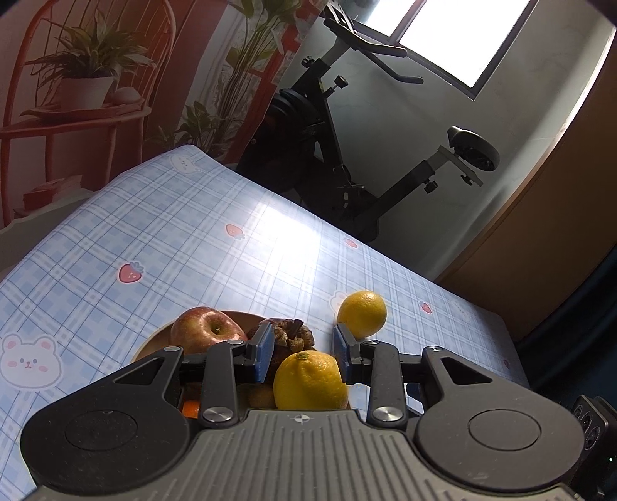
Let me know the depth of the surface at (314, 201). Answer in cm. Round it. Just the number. 118
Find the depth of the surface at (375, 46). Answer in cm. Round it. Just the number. 65
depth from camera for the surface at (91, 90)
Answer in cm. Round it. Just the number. 43
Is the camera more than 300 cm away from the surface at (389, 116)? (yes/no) no
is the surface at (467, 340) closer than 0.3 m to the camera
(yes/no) no
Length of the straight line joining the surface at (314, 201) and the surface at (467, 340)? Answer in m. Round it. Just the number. 0.86
